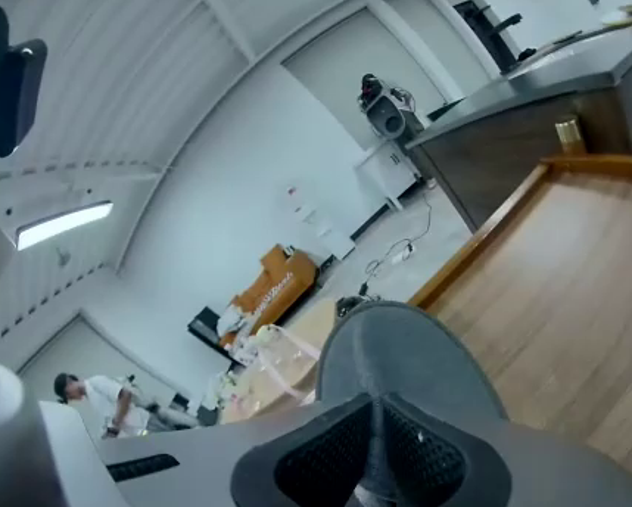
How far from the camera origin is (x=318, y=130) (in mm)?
2778

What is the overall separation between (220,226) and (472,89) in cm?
413.8

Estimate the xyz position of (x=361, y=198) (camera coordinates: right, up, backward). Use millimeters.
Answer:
(596, 763, -2990)

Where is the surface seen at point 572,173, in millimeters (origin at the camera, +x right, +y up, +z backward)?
(227, 90, -118)

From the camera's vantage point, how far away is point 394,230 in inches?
88.49

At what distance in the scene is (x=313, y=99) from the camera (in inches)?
105.07

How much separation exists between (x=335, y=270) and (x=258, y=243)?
1183 mm

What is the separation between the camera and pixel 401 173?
8.034 ft

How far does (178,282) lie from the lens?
11.369 feet

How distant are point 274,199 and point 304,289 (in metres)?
1.262

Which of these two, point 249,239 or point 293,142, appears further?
point 249,239

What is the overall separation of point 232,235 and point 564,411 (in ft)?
11.341

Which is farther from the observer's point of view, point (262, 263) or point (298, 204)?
point (262, 263)

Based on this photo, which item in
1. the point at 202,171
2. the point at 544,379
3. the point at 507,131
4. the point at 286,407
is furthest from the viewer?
the point at 202,171

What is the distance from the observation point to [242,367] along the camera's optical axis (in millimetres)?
3291

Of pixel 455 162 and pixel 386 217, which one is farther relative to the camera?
pixel 386 217

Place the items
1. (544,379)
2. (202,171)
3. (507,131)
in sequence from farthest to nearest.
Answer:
(202,171), (507,131), (544,379)

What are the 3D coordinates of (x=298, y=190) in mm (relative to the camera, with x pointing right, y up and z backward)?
(-230, 767, -2798)

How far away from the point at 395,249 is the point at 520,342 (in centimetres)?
190.1

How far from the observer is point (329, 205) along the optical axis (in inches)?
120.06

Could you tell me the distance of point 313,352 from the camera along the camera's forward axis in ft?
2.401

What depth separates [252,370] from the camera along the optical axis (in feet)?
3.814

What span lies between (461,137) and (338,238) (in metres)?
2.560
